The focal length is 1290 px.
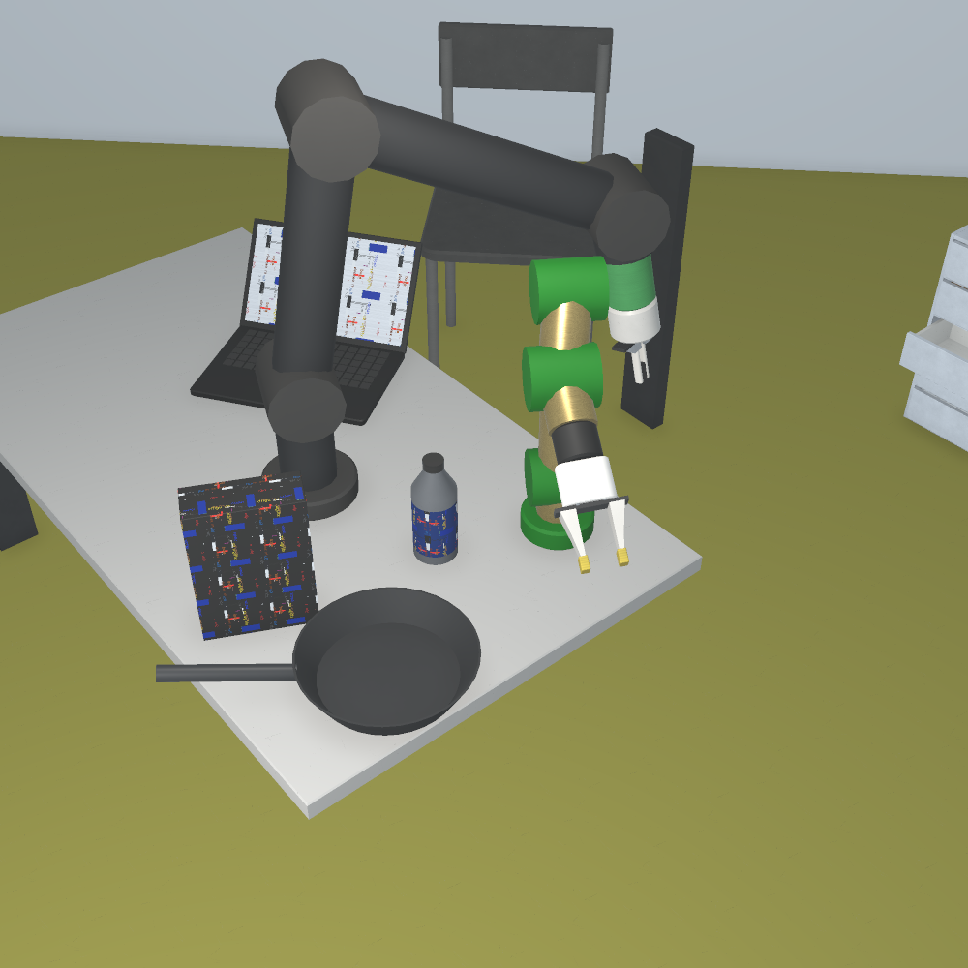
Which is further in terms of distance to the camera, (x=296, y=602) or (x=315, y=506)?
(x=315, y=506)

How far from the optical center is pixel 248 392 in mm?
2133

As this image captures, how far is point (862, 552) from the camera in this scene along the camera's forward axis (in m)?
2.926

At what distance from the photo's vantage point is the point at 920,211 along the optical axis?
4167mm

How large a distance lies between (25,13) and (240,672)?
135.46 inches

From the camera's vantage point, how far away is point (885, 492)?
10.130 ft

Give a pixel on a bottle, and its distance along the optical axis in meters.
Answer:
[435, 512], 1.771 meters

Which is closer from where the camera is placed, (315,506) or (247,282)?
(315,506)

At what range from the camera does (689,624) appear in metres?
2.750

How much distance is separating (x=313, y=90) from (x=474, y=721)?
1.386m

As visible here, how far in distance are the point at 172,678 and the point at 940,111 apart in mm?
3540

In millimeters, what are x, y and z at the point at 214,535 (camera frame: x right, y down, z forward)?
(-336, 65, 1611)

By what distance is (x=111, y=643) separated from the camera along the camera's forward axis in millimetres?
2705

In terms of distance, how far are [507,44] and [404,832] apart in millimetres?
1873

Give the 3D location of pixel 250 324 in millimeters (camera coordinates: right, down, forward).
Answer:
(-413, -281, 2285)

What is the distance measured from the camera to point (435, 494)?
5.766ft

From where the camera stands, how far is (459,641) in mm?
1695
